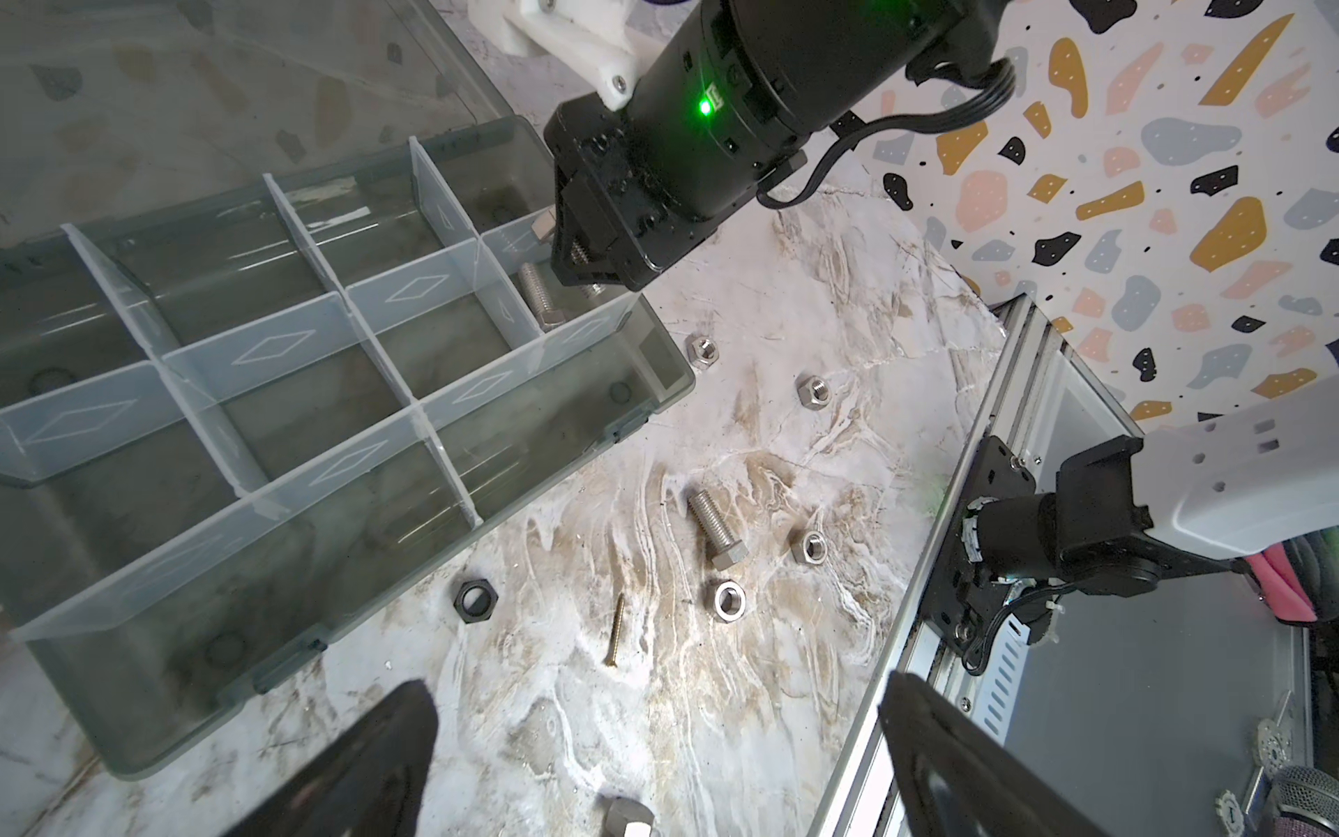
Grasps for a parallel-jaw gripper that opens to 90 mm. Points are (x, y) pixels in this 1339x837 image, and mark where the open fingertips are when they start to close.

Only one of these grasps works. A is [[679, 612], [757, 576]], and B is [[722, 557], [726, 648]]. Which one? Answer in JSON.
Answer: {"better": "A", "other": "blocked"}

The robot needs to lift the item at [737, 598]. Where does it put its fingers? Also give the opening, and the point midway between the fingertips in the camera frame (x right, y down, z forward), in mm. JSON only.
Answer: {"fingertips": [[679, 591], [762, 609]], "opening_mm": 64, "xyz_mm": [41, 101, 319]}

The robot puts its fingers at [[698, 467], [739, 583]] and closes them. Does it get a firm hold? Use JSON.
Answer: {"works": true}

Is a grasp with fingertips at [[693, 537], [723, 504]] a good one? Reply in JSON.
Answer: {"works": true}

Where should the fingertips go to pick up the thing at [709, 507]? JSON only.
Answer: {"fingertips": [[695, 479], [731, 576]]}

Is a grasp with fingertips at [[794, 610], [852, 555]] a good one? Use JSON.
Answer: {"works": false, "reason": "misses"}

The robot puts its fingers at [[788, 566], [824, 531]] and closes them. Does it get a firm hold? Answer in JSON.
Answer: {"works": true}

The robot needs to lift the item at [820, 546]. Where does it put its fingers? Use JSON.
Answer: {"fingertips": [[801, 517], [812, 582]]}

